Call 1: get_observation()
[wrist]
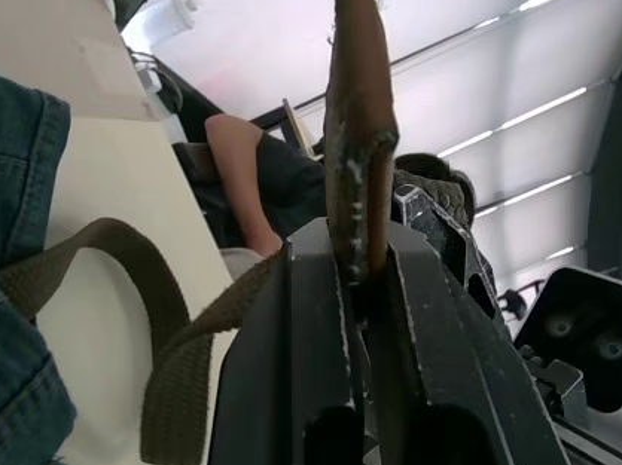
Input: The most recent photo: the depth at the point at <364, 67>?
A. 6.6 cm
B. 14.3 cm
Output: A. 6.6 cm
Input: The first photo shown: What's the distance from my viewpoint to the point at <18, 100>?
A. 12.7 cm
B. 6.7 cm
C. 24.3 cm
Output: C. 24.3 cm
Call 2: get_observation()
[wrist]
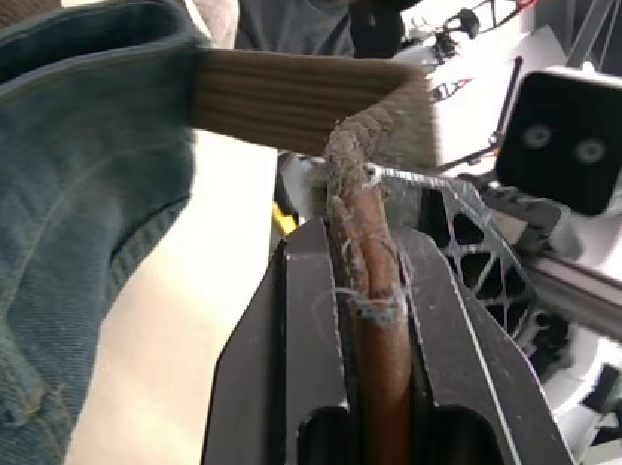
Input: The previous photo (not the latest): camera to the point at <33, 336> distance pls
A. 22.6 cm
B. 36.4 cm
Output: A. 22.6 cm
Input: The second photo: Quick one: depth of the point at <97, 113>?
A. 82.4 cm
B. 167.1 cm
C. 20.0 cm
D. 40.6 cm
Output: C. 20.0 cm
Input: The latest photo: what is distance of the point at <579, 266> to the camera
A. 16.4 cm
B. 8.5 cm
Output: A. 16.4 cm
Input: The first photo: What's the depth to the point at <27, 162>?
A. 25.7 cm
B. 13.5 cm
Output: A. 25.7 cm
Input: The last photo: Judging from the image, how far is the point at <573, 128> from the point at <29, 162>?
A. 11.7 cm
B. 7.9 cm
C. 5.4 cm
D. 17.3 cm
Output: D. 17.3 cm
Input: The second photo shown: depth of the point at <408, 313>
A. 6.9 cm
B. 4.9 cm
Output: A. 6.9 cm
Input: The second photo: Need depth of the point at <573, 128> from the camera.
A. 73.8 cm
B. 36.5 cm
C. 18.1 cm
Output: C. 18.1 cm
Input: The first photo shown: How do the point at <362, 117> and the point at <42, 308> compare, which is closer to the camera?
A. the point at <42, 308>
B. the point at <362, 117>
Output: B. the point at <362, 117>
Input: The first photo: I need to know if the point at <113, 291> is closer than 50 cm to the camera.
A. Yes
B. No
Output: A. Yes
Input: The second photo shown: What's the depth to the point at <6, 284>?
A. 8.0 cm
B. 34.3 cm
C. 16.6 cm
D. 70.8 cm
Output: C. 16.6 cm
